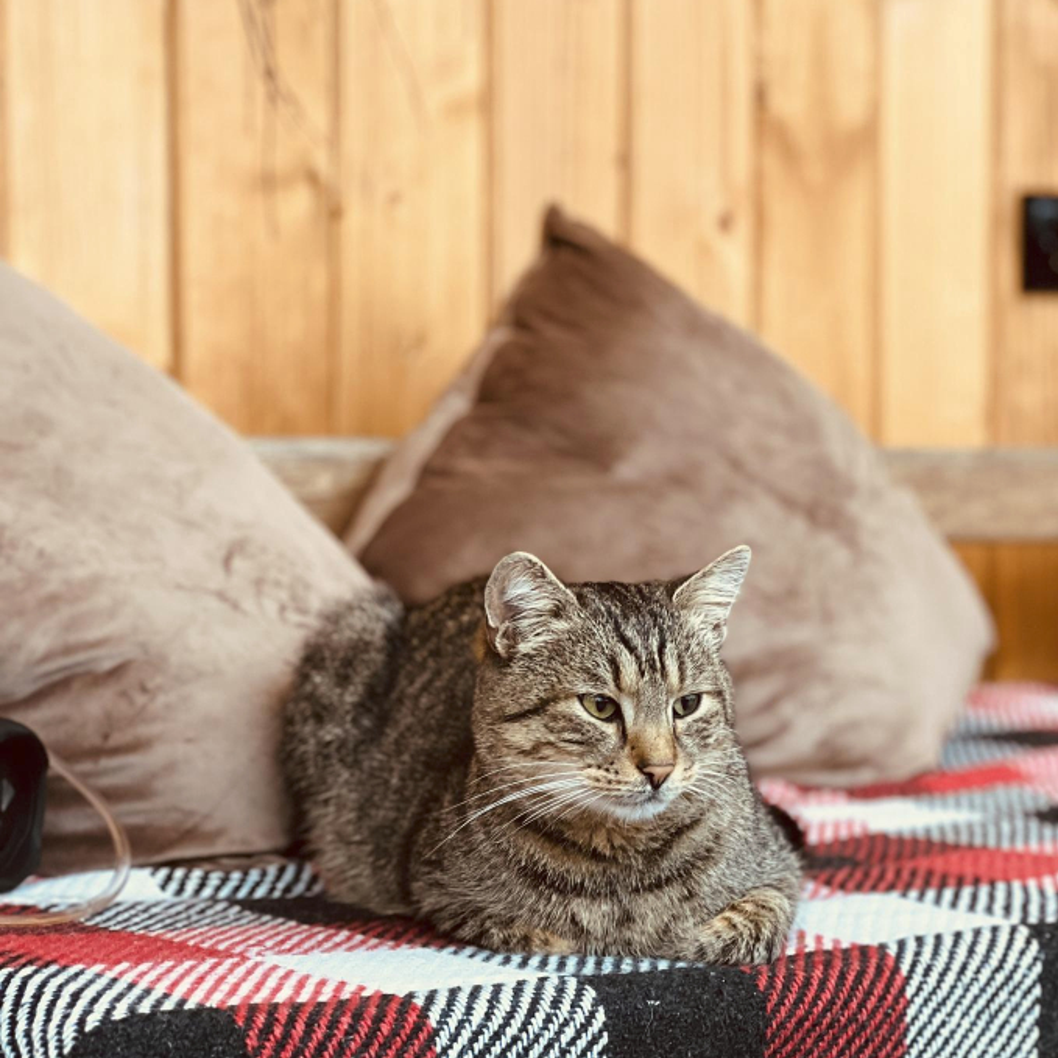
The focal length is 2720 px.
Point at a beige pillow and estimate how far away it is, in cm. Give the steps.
Location: (681, 490)
Edges: (471, 363), (966, 686)
Size in the image = sqrt((966 - 471)^2 + (686 - 363)^2) = 591 px
Actual size: about 41.2 cm
Depth = focal length * actual size / size in the image = 2720 * 41.2 / 591 = 189.6 cm
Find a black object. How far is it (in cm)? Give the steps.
Location: (1055, 243)
Edges: (1055, 289), (1057, 198)
Size in the image = sqrt((1057 - 1055)^2 + (289 - 198)^2) = 91 px
Actual size: about 8.2 cm
Depth = focal length * actual size / size in the image = 2720 * 8.2 / 91 = 245.1 cm
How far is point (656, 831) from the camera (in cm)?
137.9
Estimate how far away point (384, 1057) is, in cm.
119.3
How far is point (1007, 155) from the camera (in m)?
2.452
